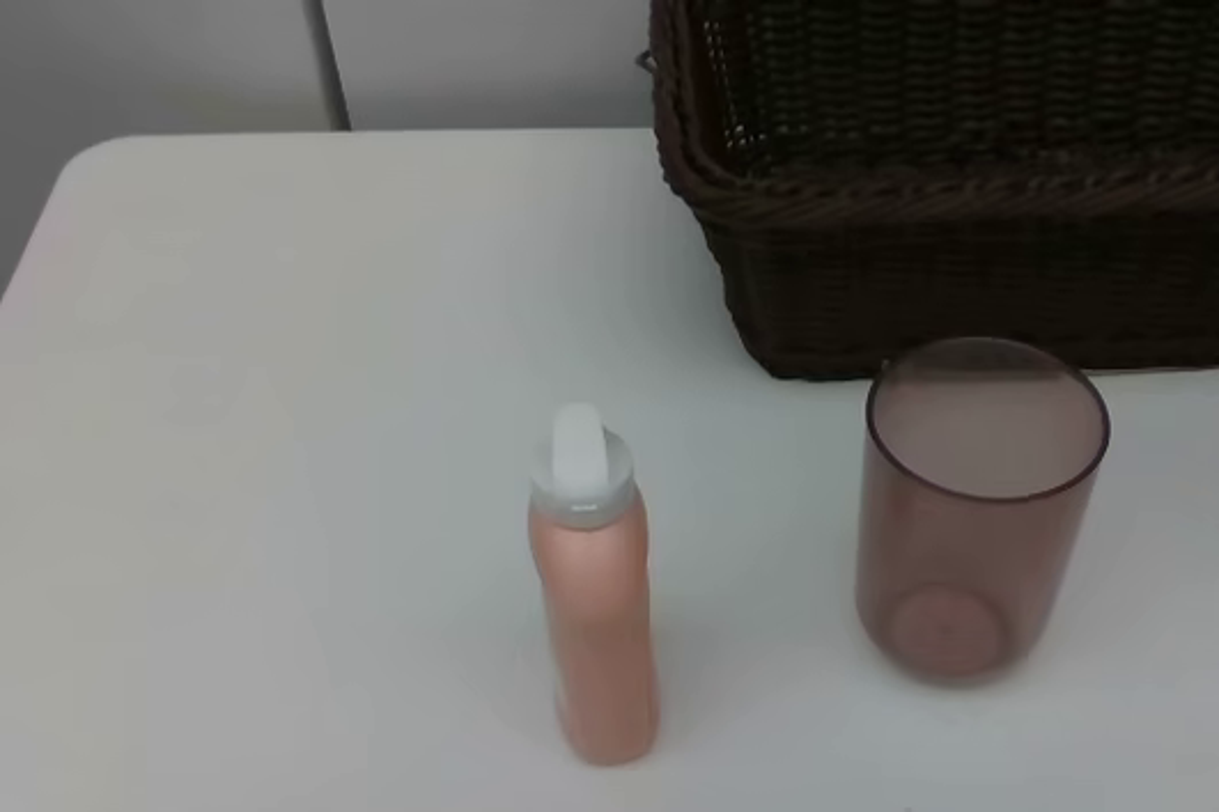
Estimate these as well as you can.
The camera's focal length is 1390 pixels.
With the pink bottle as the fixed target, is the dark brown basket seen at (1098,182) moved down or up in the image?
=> down
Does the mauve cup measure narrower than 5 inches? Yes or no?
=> yes
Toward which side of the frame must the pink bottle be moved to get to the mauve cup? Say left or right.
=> right
